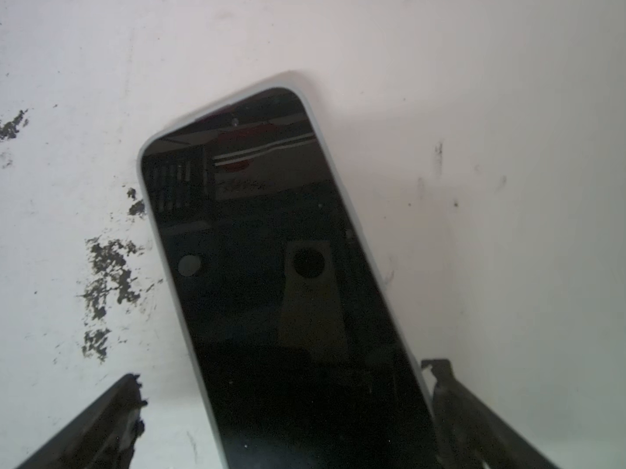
Estimate the camera's range to the cased phone at (278, 280). I need it in inches. Round it. Answer: 5 inches.
Compute the depth of the spot at (607, 97) in camera coordinates. I need it in inches. Round it. Answer: 5 inches.
Find the depth of the spot at (429, 348). I need it in inches. Round it. Answer: 5 inches.
From the spot at (488, 113), how far is the cased phone at (278, 280) in inches? Round it. Answer: 4 inches.
Can you tell how far the spot at (444, 82) is from the camera in inches? Round it. Answer: 5 inches.
How far away from the viewer does the spot at (356, 309) sit in inches? Round it. Answer: 4 inches.
If I'm looking through this camera, how far away is the spot at (423, 302) in inches? Round it. Answer: 5 inches.
